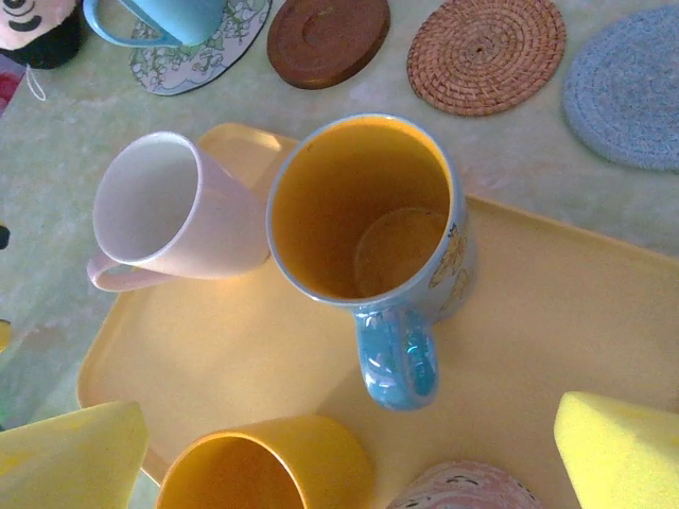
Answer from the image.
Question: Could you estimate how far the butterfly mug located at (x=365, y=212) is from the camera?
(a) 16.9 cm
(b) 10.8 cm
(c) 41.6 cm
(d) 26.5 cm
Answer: (d)

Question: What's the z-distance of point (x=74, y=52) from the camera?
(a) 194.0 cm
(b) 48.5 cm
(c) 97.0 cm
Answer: (b)

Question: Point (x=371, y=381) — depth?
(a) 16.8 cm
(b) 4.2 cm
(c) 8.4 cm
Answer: (a)

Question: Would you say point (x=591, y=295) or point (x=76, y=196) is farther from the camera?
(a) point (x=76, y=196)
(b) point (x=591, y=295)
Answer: (a)

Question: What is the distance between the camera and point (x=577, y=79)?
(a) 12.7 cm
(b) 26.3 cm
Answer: (b)

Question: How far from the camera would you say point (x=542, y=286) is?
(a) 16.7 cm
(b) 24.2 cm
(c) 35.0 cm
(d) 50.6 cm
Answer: (b)

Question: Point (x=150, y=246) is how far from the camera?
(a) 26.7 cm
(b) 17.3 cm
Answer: (a)

